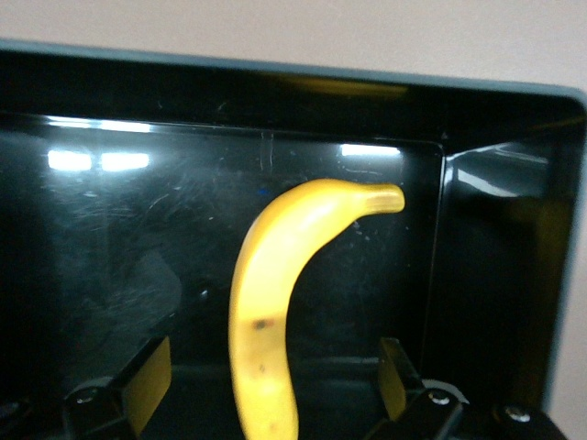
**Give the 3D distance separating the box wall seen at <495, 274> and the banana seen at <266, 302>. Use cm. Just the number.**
12.1

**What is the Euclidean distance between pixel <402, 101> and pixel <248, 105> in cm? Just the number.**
7.2

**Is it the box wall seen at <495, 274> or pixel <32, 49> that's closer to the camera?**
pixel <32, 49>

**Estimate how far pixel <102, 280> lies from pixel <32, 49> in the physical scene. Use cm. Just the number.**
14.8

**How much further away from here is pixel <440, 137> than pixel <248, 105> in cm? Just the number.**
4.6

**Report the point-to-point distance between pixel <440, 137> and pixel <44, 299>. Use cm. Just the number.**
26.8

